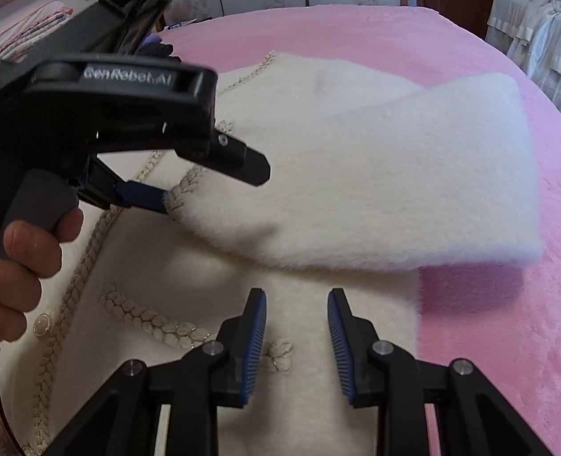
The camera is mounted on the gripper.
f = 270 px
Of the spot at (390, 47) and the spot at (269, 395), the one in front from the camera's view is the spot at (269, 395).
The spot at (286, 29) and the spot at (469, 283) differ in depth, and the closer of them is the spot at (469, 283).
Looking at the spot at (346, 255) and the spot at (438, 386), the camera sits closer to the spot at (438, 386).
